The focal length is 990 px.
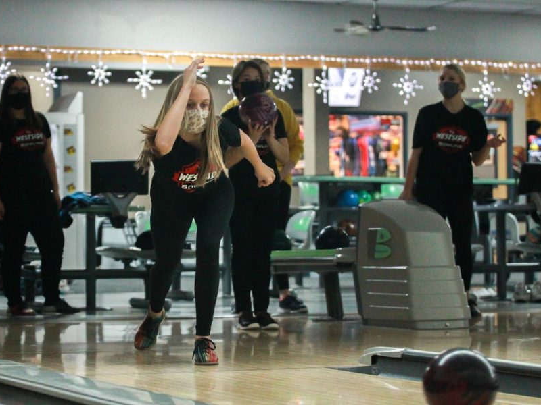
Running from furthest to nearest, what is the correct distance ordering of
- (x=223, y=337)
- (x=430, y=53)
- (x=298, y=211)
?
1. (x=430, y=53)
2. (x=298, y=211)
3. (x=223, y=337)

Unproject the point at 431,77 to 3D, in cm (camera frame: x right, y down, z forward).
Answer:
(253, -197, 1561)

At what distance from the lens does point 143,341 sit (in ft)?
13.2

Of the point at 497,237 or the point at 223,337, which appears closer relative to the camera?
the point at 223,337

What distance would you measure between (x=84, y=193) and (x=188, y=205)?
3.11 meters

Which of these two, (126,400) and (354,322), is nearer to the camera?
(126,400)

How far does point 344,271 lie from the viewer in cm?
537

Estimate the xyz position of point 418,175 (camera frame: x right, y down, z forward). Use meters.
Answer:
(0.84, -0.15, 5.64)

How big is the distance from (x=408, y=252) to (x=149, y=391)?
8.44ft

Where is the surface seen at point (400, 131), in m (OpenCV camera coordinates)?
(1.98, -1.09, 15.22)

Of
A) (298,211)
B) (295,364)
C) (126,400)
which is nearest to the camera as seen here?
(126,400)

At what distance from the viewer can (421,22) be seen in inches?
442

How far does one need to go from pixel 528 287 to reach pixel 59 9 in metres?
5.20

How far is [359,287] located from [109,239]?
8.85m

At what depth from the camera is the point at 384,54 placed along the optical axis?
1127 centimetres

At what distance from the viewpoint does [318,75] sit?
13645 millimetres

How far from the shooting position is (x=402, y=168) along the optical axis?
603 inches

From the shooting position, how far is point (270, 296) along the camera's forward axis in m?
8.01

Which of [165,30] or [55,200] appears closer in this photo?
[55,200]

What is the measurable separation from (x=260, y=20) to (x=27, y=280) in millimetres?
4862

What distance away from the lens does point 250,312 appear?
494 cm

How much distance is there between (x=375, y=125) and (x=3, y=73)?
20.3ft

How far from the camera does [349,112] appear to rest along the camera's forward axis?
1466 centimetres
